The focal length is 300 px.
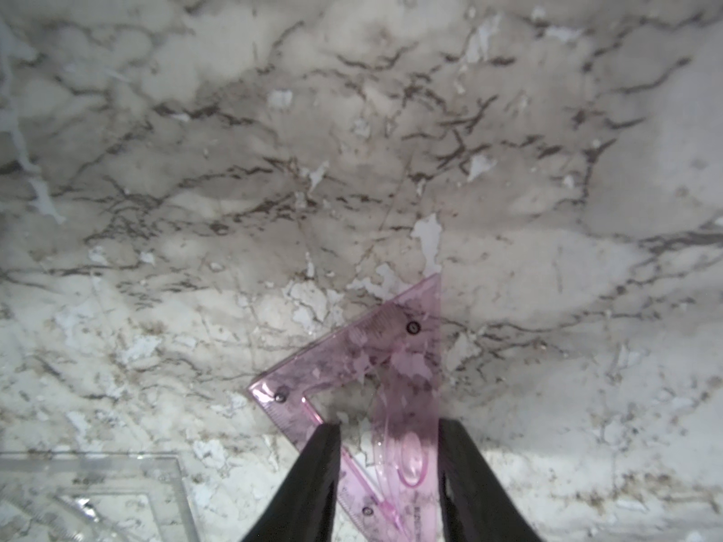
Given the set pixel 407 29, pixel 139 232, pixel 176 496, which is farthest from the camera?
pixel 176 496

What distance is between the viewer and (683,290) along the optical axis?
7.5cm

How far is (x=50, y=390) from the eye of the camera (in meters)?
0.11

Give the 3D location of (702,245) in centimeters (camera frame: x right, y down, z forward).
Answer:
(8.7, -0.6, 7.2)

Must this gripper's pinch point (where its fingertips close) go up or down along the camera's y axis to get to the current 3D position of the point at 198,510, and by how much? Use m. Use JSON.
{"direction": "down", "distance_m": 0.032}

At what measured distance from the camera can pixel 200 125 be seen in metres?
0.08

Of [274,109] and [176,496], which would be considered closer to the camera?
[274,109]

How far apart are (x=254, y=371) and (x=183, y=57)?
7.9 centimetres

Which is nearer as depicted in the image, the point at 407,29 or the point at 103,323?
the point at 407,29

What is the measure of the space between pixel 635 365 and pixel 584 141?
6.2cm

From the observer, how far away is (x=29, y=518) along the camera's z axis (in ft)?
0.41

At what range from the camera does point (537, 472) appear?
97 mm

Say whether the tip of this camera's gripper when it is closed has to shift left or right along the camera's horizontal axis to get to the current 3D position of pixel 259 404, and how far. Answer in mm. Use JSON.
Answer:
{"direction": "left", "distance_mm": 40}

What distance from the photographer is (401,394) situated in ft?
0.31

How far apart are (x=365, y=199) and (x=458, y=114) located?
1.13 inches

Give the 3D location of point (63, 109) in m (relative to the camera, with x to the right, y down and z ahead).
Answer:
(-0.073, -0.037, 0.079)

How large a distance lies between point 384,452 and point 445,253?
2.59 inches

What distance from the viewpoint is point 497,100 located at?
0.07m

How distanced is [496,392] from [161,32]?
0.12m

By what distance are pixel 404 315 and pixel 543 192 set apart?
46mm

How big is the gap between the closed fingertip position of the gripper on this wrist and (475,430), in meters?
0.03

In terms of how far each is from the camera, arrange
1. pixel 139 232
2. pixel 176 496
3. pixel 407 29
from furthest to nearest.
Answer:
pixel 176 496 → pixel 139 232 → pixel 407 29

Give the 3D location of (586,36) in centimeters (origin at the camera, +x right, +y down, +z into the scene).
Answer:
(4.9, -4.8, 6.2)

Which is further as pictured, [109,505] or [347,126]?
[109,505]

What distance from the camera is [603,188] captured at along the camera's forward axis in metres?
0.07

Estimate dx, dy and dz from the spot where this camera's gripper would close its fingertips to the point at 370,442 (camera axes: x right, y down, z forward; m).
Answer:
(-0.004, 0.002, 0.005)

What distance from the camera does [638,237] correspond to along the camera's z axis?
0.239 feet
